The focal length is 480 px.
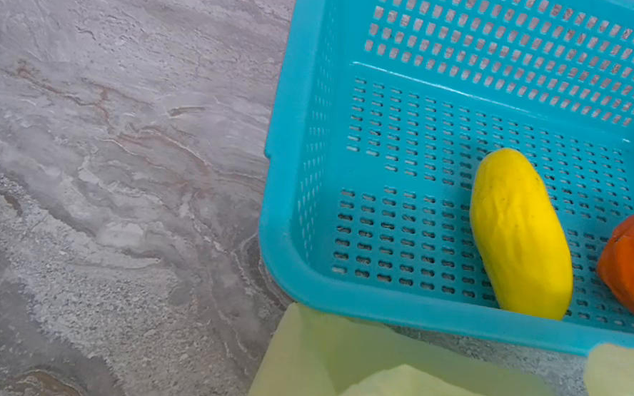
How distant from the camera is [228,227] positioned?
0.315 metres

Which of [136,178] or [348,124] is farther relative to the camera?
[348,124]

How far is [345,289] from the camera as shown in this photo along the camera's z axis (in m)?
0.200

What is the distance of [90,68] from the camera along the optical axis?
0.351 meters

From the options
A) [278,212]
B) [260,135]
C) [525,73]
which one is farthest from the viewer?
[525,73]

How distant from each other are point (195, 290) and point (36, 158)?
12.3 centimetres

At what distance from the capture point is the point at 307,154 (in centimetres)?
25.1

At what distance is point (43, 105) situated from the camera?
0.332 m

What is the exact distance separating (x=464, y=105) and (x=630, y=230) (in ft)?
0.522

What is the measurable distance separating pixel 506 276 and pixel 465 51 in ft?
0.589

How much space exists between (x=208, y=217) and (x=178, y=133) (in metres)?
0.062

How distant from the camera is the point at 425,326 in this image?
202 mm

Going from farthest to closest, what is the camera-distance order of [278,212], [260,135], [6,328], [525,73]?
[525,73]
[260,135]
[6,328]
[278,212]

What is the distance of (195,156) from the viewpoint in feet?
1.098

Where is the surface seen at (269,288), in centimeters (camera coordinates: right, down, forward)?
(-2.7, 5.2, 30.2)

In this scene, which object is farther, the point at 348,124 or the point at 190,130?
the point at 348,124

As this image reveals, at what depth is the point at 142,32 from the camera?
373mm

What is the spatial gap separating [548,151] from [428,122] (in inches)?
4.42

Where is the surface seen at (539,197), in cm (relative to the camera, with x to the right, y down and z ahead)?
(14.8, 0.0, 30.2)

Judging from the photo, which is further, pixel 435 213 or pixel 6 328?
pixel 435 213

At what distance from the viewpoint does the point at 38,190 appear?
0.306 metres

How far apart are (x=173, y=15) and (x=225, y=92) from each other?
0.249 ft

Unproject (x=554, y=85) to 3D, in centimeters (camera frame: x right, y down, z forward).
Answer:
(20.3, -9.0, 38.8)
